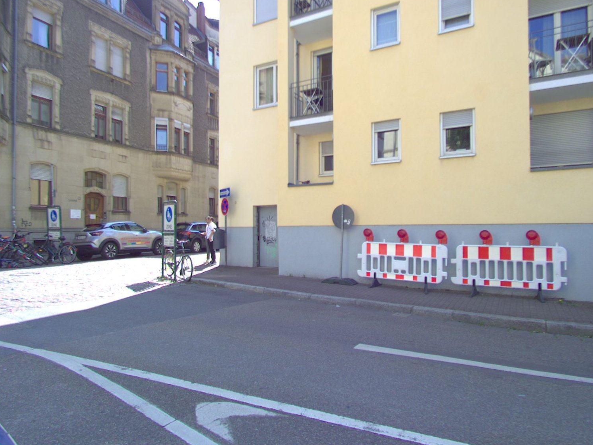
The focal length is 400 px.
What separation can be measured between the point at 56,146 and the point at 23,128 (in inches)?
58.0

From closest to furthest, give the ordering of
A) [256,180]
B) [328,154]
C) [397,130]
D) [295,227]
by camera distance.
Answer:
[397,130] < [295,227] < [328,154] < [256,180]

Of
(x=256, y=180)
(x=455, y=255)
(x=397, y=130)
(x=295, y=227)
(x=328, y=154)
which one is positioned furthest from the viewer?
(x=256, y=180)

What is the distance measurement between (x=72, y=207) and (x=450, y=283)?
1687 cm

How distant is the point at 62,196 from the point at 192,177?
8.84 m

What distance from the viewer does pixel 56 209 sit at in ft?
48.2

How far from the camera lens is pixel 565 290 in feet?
25.3

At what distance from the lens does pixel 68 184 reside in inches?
713

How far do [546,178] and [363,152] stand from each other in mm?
3909

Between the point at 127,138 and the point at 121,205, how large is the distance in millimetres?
4208

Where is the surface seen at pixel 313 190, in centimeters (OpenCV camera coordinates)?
(45, -82, 1044)

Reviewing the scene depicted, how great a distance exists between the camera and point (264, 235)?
13197 millimetres

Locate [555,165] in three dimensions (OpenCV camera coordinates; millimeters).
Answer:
(5887, -1265, 9025)

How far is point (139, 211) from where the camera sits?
21.7 metres

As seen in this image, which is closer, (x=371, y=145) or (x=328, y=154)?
(x=371, y=145)

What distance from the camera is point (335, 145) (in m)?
10.1

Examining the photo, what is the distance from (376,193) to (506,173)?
2.80m

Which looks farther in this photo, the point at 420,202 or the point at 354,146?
the point at 354,146

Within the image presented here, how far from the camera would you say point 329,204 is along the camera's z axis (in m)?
10.2

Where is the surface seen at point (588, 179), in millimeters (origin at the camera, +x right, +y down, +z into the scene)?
(5547, -793, 7559)

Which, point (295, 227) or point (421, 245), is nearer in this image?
point (421, 245)

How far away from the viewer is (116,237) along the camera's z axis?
637 inches

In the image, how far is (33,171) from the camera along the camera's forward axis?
55.5 ft
